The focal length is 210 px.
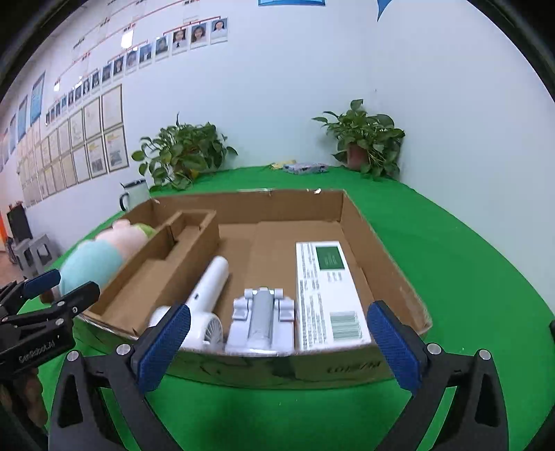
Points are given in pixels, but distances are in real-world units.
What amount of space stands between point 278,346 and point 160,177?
3.038ft

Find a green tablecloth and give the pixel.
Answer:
(468, 278)

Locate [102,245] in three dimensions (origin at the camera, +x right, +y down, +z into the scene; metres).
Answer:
(-0.226, 0.006, 0.209)

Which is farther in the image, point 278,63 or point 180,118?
point 180,118

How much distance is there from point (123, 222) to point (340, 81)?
1.216 metres

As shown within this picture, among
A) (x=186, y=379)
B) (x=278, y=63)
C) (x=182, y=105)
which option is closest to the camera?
(x=186, y=379)

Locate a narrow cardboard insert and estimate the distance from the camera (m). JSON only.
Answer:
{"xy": [173, 250], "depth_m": 0.305}

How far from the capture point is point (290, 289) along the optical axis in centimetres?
27.2

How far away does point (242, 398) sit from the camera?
153 millimetres

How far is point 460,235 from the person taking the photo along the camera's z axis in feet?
1.290

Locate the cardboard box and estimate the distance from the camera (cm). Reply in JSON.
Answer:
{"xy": [350, 208], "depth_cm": 35.6}

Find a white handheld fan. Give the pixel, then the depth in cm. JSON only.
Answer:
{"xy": [208, 288], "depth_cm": 22.9}

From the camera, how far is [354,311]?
18.1cm

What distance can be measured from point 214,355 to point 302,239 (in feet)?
0.916

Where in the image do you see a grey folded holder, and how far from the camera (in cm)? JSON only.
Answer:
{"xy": [262, 317], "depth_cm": 20.1}

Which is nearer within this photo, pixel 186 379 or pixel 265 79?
pixel 186 379

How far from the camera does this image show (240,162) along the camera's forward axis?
1171 millimetres

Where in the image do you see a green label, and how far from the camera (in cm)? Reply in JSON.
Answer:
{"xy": [330, 258], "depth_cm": 25.4}

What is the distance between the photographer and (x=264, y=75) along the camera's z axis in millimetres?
916

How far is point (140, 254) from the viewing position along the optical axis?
247 mm

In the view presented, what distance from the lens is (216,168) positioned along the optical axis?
44.80 inches

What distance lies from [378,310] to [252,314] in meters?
0.143

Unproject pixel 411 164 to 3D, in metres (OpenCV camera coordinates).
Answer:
(0.575, -0.326, 0.745)
